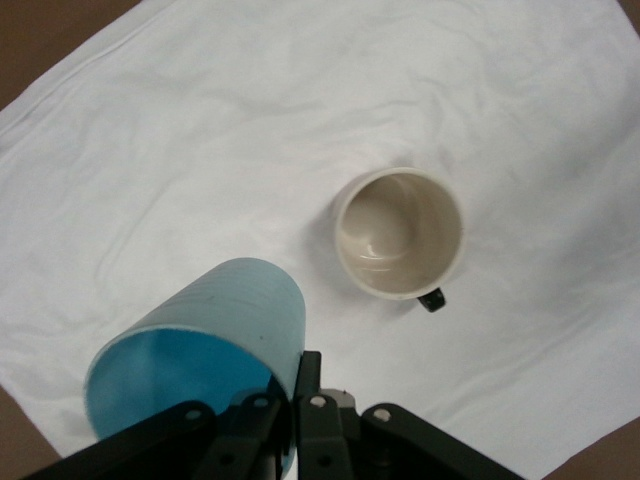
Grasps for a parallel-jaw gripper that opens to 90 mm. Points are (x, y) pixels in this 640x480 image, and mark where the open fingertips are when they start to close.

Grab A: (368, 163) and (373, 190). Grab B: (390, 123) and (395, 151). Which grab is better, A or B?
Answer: A

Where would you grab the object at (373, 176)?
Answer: [[373, 155], [382, 194]]

